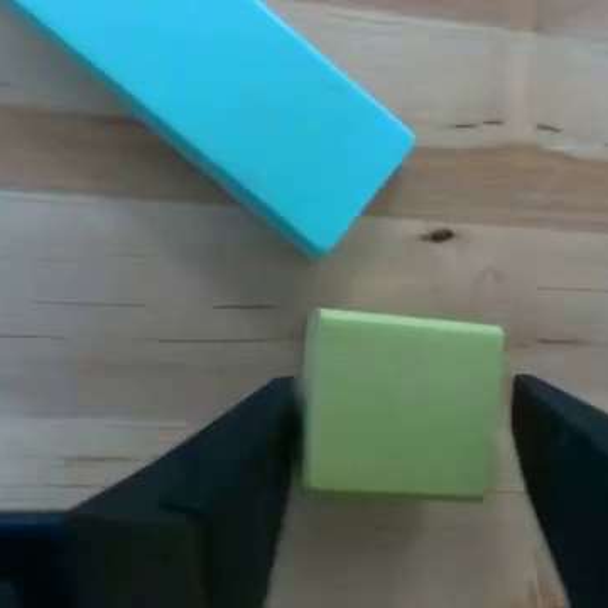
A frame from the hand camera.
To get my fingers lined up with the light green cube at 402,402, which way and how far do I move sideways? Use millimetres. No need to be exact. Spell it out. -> Left by three millimetres.
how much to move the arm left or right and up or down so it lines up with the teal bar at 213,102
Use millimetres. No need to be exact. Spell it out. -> Left by thirty-seven millimetres and up by fifty-five millimetres.
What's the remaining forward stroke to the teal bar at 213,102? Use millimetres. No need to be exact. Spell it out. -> Ten millimetres.
